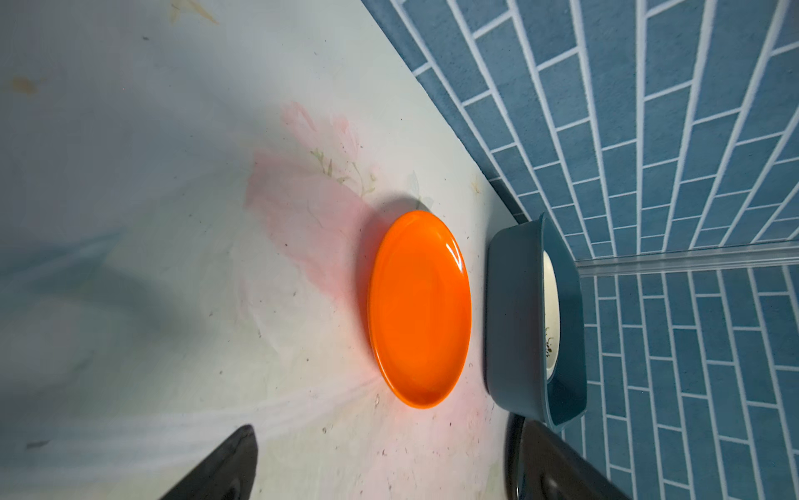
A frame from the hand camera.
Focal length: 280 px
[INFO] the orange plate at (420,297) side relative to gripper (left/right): Right.
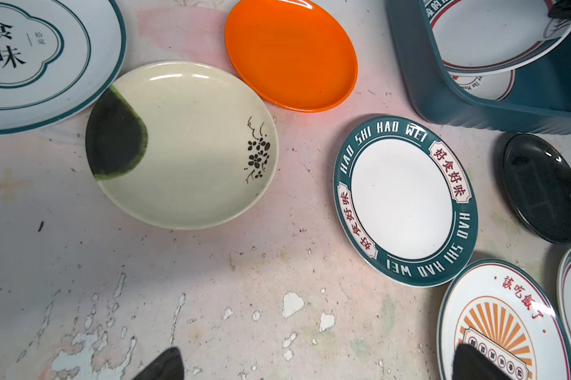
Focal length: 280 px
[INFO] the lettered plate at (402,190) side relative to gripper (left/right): Right.
